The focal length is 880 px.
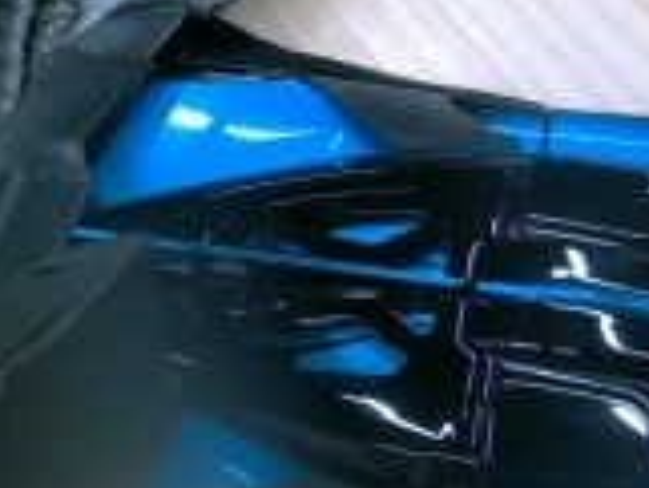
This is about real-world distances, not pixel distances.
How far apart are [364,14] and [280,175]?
0.056m

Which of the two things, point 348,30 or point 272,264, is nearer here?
point 272,264

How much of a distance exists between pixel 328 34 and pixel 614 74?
5.0 centimetres

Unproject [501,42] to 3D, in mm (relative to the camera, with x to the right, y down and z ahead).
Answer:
(30, -34, 146)

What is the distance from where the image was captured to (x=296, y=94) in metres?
0.113

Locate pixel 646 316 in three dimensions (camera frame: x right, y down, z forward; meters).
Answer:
(0.032, 0.007, 0.084)

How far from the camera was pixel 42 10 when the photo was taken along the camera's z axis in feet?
0.483

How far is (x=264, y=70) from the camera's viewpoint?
0.115 meters

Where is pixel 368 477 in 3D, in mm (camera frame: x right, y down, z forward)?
(5, 24, 92)

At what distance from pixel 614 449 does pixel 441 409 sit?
1.8 cm

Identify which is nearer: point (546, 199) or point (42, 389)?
point (42, 389)

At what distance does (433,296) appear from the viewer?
0.304 feet

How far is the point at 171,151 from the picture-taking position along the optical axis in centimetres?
11.4

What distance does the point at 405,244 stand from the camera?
9.7 cm

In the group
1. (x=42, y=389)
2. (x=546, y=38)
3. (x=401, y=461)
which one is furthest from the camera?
(x=546, y=38)

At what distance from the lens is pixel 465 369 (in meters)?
0.089

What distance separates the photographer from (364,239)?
0.100 meters

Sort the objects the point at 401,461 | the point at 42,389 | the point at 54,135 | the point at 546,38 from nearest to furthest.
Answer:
the point at 42,389 → the point at 401,461 → the point at 54,135 → the point at 546,38

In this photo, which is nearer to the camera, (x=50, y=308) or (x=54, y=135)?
(x=50, y=308)

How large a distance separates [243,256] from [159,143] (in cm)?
2.1

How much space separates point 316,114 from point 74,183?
0.029 meters

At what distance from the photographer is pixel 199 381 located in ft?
0.334

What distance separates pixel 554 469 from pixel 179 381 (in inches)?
1.66
